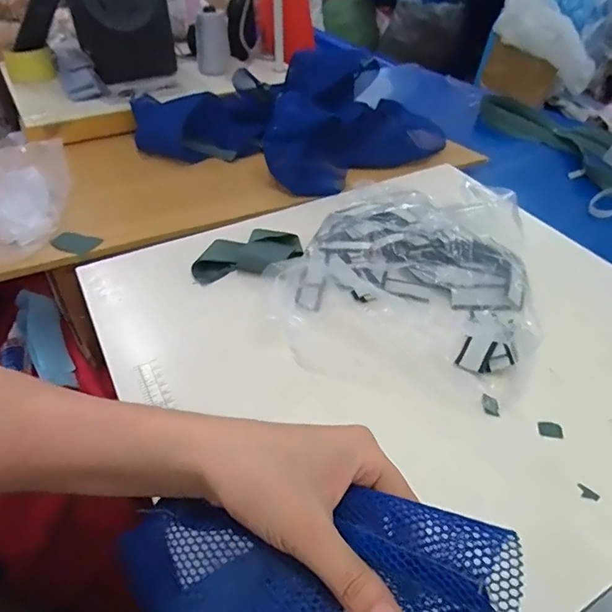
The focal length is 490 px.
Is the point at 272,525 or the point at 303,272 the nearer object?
the point at 272,525

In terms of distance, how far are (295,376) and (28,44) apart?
87.8 centimetres

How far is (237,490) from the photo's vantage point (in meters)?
0.231

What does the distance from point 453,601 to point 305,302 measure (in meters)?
0.307

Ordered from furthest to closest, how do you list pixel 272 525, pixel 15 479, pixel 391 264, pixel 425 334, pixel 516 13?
pixel 516 13 > pixel 391 264 > pixel 425 334 > pixel 15 479 > pixel 272 525

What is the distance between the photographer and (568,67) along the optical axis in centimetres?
178.9

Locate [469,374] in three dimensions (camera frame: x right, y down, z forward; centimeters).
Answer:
(14.2, 6.0, 42.8)

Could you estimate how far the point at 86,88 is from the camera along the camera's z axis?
88.2 cm

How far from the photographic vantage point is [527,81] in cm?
194.9

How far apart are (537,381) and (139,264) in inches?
16.42

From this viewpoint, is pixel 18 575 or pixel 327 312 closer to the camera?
pixel 327 312

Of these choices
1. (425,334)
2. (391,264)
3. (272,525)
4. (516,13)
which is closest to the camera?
(272,525)

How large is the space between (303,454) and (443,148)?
67.2 cm

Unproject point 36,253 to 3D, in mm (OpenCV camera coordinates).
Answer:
(-294, -57, 536)

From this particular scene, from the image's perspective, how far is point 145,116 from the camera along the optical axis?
0.781 meters

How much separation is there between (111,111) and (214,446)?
80.1 cm

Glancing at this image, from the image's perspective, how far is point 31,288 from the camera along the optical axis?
67.8cm

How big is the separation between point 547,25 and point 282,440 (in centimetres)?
209.9

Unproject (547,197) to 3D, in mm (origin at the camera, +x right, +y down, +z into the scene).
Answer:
(405, -182, 820)

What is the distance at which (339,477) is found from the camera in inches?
9.77

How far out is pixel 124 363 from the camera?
441mm

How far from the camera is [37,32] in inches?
34.80

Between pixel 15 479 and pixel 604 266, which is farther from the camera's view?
pixel 604 266
